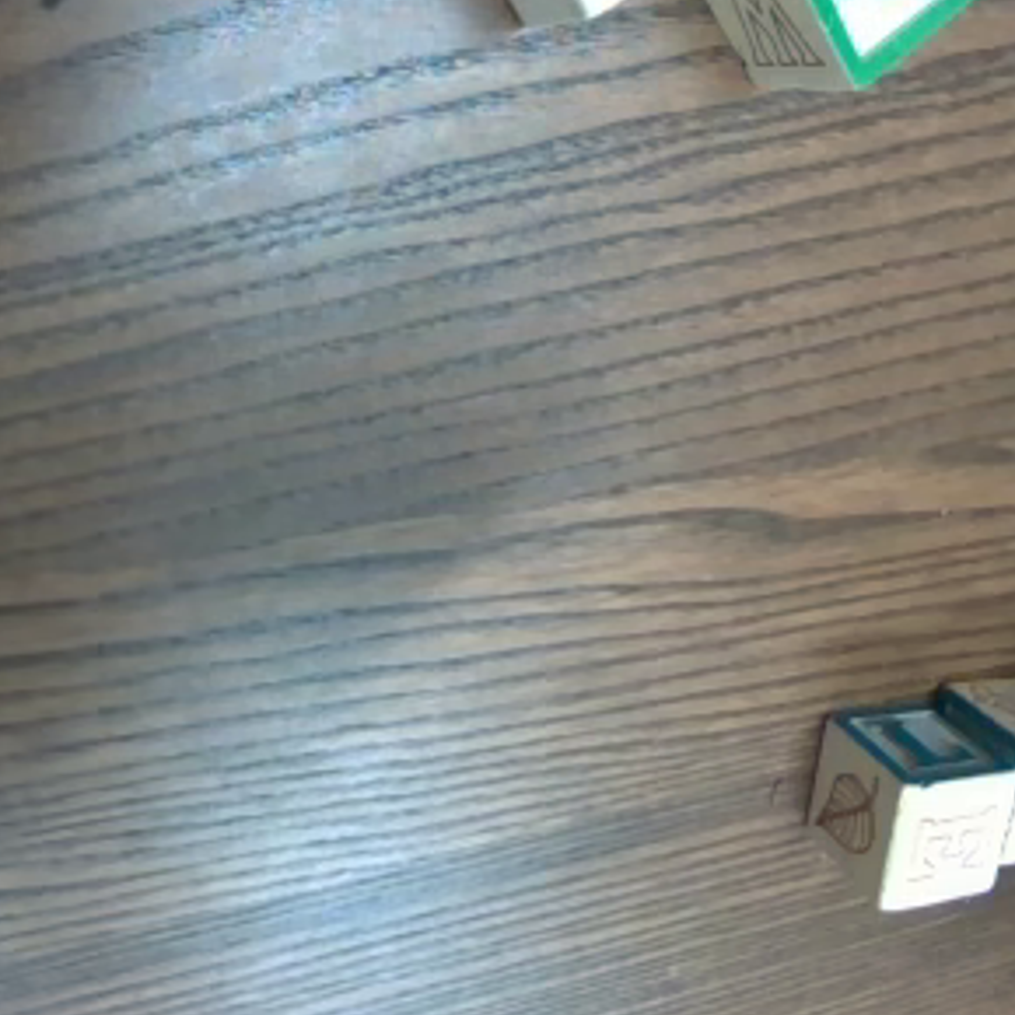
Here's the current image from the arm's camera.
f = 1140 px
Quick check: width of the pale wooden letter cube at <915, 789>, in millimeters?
43 millimeters

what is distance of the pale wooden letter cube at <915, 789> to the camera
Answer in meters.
0.227 meters

